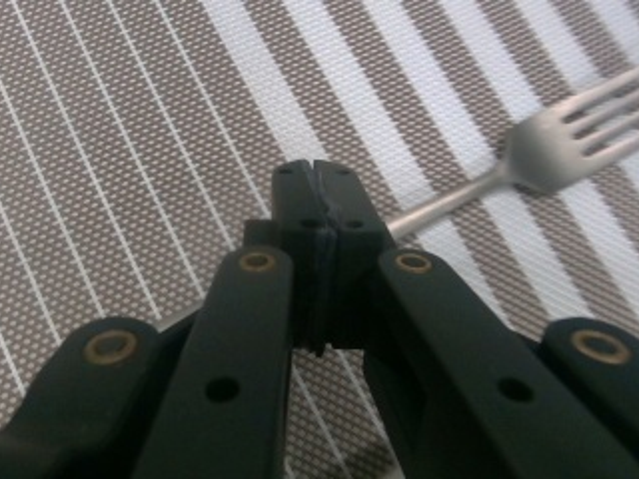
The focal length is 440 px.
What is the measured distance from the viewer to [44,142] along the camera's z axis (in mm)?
115

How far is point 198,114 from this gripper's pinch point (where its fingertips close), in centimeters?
4.7

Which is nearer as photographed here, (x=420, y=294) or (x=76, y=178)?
(x=420, y=294)

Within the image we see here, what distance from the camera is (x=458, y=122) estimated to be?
13.5 centimetres

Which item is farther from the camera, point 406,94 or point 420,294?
point 406,94

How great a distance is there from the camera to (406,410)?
7.6 cm

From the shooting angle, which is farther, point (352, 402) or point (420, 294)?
point (352, 402)

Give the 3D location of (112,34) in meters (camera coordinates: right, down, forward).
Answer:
(-0.061, -0.061, 0.123)

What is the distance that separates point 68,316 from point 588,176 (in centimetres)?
15.5

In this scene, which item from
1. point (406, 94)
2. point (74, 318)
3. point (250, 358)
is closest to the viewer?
point (250, 358)

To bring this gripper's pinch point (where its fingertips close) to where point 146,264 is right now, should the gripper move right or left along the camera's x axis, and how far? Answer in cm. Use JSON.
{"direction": "left", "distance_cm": 4.2}

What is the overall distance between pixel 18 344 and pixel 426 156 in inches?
4.88

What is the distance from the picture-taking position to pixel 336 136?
128 millimetres

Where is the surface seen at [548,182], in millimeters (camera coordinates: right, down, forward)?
(67, -17, 133)

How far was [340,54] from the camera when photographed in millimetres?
133

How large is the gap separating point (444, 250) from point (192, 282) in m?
0.071

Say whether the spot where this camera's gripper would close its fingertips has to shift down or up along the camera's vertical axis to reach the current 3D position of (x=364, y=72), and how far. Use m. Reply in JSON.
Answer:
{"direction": "up", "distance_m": 0.046}

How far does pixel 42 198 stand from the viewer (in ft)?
0.370

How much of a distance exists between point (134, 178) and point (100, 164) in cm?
1.0

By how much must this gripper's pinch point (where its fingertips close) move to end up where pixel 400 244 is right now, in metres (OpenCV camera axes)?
(0.027, 0.006, 0.017)

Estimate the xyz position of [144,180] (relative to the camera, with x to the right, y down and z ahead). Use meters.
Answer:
(-0.049, -0.017, 0.118)

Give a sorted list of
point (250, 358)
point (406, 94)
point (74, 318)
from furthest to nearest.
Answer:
1. point (406, 94)
2. point (74, 318)
3. point (250, 358)

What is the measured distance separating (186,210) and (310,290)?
50 millimetres

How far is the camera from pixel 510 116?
0.138m

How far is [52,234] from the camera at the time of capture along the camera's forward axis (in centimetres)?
11.2

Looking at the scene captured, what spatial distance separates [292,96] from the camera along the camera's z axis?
128mm

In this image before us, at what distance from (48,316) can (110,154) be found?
0.047m
